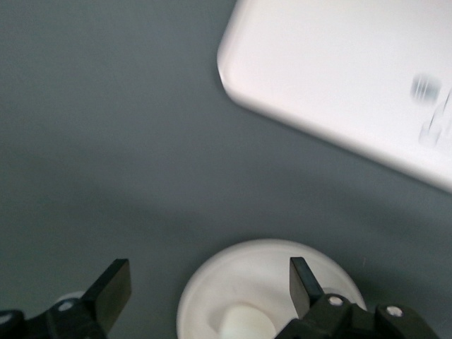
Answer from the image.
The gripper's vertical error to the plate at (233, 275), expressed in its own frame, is 6.2cm down.
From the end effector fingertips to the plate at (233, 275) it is 14.4cm.
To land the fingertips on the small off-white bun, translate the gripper 2.8cm to the right, 11.9cm down and 13.1cm forward.
